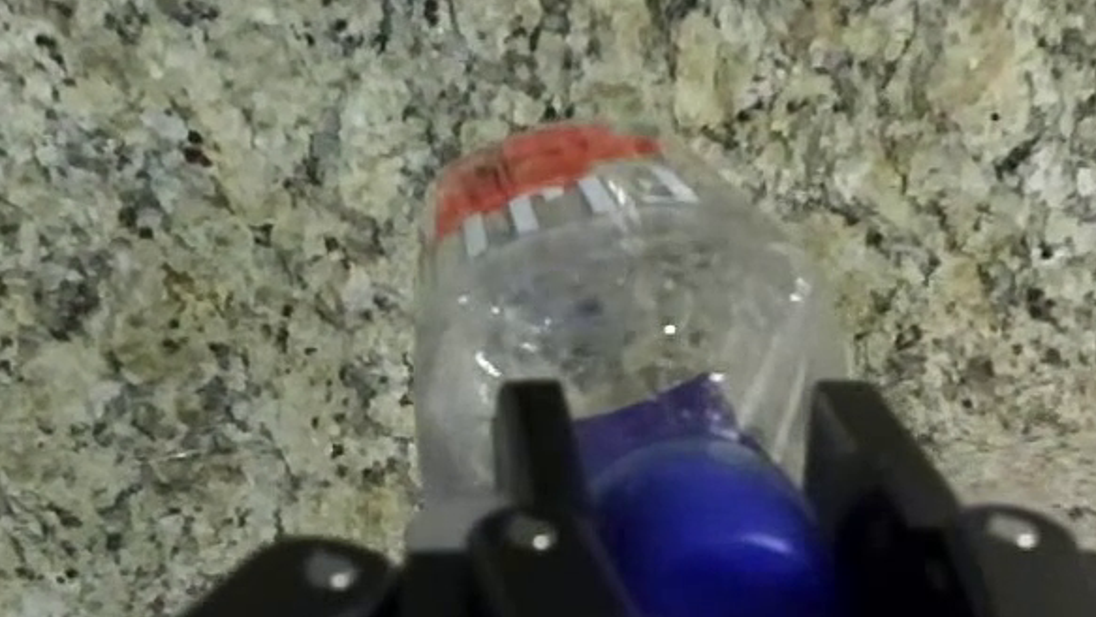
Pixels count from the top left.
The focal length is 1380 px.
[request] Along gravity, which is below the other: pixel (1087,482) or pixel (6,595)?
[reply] Pixel (6,595)
